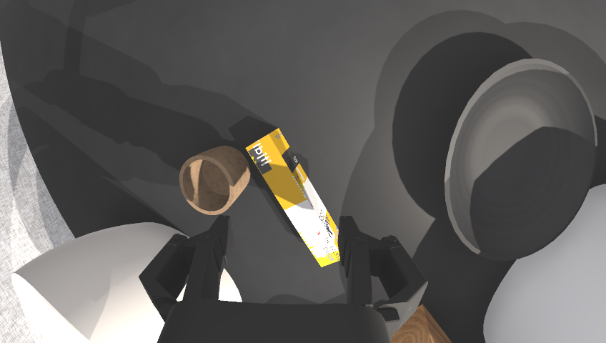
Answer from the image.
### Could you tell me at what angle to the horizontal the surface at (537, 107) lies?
30°

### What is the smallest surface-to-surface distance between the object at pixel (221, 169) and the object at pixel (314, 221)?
0.5 inches

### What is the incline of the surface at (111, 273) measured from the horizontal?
82°

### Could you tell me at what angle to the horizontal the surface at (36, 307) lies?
89°

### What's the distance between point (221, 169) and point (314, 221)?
2.9 inches

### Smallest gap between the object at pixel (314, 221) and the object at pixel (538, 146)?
2.9 inches

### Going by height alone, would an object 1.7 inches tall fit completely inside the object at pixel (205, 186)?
Nope

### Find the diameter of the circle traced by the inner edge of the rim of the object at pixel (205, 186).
1.4 inches

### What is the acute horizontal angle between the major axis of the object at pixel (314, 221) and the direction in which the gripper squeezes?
60°

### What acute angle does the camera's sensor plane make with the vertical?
69°

